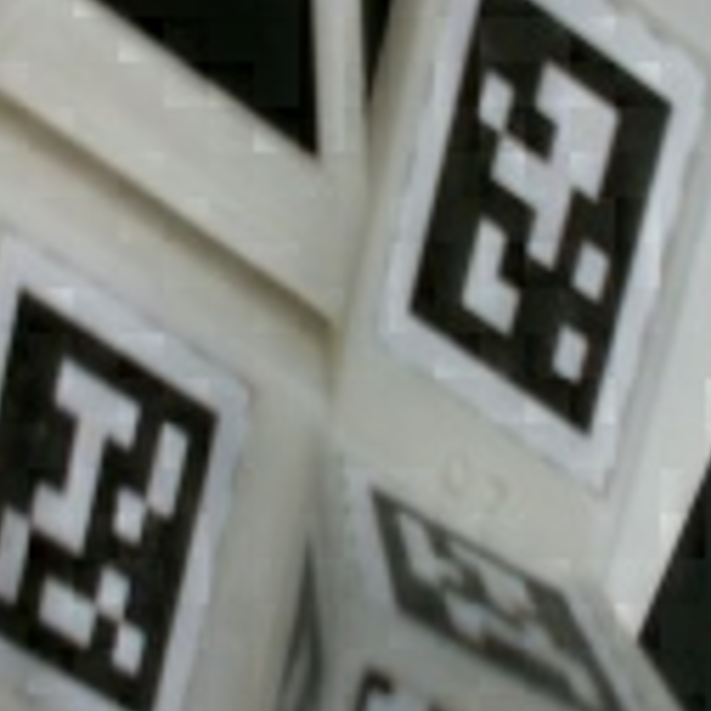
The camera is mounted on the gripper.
How far away does the large tag at 550,155 sit from the point where this was shot? In cm, please. Answer: 8.8 cm or so.
In this image, is the spot at 674,36 over 12 cm away from the camera? Answer: no
How much distance lies between the spot at 674,36 and the large tag at 550,155, point to point? In cm, please. Answer: Around 1.4 cm, point to point.
Give me the depth of the spot at 335,19. In cm, please. Answer: Around 9.2 cm.
Estimate the distance that separates the spot at 296,301 and the spot at 335,19. In cm, please. Answer: About 1.7 cm apart.
Can you tell how far the spot at 296,301 is from the camera? In cm, please. Answer: It's about 9.5 cm away.
Give the depth of the spot at 228,629 relative to the camera. In cm, please. Answer: About 9.1 cm from the camera.
